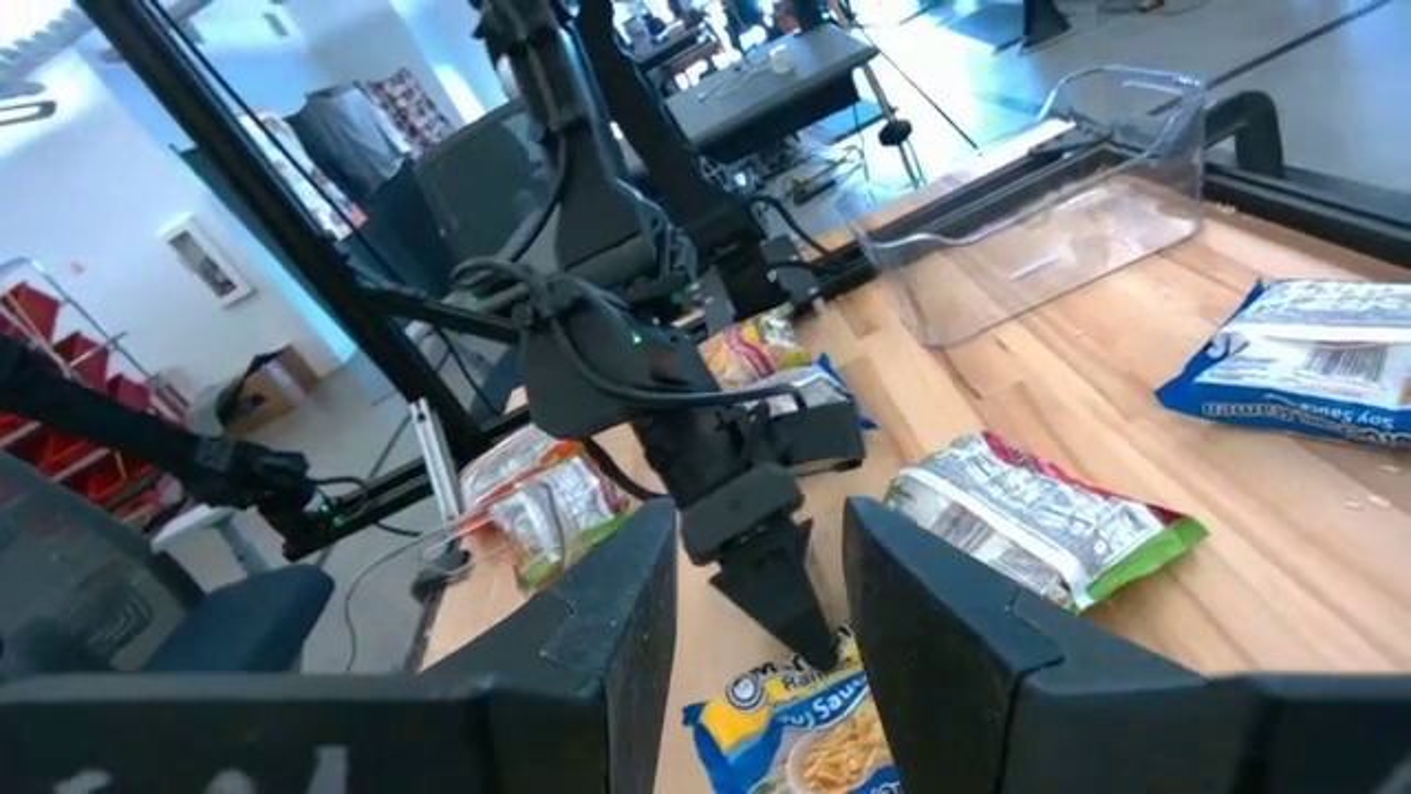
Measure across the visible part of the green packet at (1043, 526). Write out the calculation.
Physical size ≈ 13.5 cm
Opposite edges: (904, 468), (1152, 572)
Size in the image = √((1152 − 904)² + (572 − 468)²) = 269 px
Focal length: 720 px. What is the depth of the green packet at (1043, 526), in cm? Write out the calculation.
Depth = focal length × physical size / size in the image = 720 × 13.5 / 269 = 36.1 cm
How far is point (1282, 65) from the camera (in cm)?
258.0
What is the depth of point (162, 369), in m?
5.032
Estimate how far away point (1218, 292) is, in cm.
48.1
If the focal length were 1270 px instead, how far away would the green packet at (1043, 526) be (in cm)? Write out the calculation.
Depth = focal length × physical size / size in the image = 1270 × 13.5 / 269 = 63.7 cm
